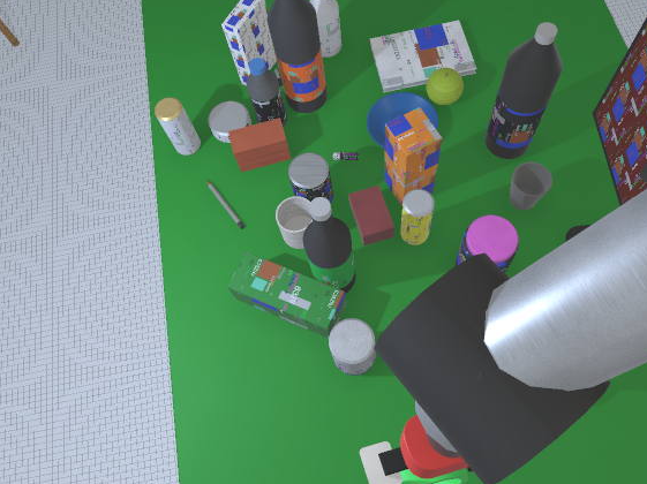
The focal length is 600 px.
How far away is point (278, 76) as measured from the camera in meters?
1.289

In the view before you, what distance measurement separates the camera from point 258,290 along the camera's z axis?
1.030 m

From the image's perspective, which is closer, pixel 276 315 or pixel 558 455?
pixel 558 455

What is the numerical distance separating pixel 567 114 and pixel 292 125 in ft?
1.837

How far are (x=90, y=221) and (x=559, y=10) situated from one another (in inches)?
62.36

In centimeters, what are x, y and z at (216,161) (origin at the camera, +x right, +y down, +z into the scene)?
(-22.0, -16.5, 122.4)

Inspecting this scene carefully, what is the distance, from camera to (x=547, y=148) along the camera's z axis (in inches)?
46.03

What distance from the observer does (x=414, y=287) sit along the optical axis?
1.085 m

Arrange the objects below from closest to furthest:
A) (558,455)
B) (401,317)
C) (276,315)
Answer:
(401,317)
(558,455)
(276,315)

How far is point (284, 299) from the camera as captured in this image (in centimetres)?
102.0

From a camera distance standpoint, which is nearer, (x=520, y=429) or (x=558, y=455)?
(x=520, y=429)

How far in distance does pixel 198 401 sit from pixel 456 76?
2.573ft

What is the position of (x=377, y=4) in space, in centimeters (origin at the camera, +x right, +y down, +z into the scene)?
(12.3, -54.0, 134.6)

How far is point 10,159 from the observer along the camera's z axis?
218.4 centimetres

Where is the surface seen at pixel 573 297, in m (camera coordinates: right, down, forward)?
(0.138, 0.031, 0.327)

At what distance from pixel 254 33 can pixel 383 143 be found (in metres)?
0.334

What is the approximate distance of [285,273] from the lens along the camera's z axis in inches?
40.85

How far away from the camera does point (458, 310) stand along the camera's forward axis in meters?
0.378

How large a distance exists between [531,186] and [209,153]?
0.643 meters

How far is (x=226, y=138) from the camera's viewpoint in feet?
4.002

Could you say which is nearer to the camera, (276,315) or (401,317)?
(401,317)

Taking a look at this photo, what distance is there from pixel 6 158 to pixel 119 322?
31.78 inches

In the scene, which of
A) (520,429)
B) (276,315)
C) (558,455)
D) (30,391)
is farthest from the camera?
(30,391)
